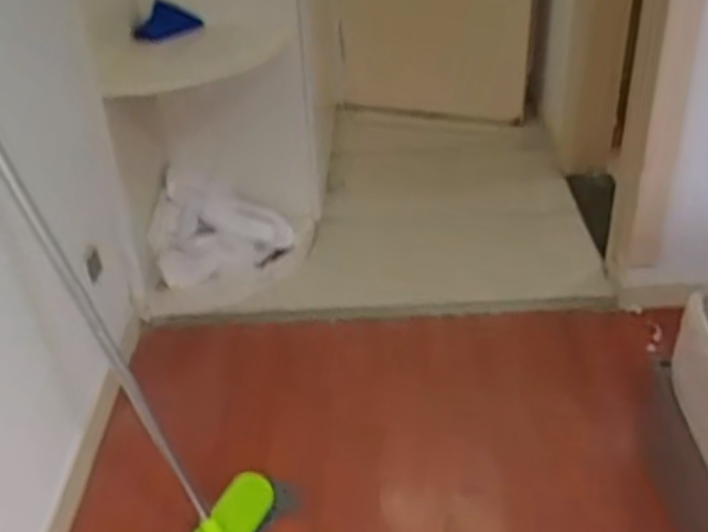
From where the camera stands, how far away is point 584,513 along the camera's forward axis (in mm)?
1909

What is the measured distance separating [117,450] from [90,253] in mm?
590

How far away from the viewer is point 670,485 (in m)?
1.986

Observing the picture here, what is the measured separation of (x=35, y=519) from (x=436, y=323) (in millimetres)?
1125

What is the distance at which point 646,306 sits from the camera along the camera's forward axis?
7.876ft

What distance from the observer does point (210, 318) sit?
2.476 meters

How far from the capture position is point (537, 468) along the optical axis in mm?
1988

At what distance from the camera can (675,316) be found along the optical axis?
236.3 centimetres

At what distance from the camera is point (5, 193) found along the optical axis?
5.100 ft

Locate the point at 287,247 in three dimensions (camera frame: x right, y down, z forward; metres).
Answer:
(-0.207, -0.059, 2.664)

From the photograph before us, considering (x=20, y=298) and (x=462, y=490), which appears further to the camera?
(x=462, y=490)

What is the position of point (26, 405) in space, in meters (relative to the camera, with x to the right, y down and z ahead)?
(-0.677, 0.288, 1.759)

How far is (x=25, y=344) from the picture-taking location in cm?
172.8

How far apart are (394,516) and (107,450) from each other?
0.634 m

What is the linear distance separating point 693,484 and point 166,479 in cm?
122.7

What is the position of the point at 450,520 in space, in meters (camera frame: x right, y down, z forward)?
(0.215, 0.567, 1.866)

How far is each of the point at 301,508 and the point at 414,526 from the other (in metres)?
0.252

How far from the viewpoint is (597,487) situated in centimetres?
197.5

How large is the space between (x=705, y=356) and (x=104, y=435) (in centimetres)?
119.6

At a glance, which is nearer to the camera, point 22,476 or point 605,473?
point 22,476
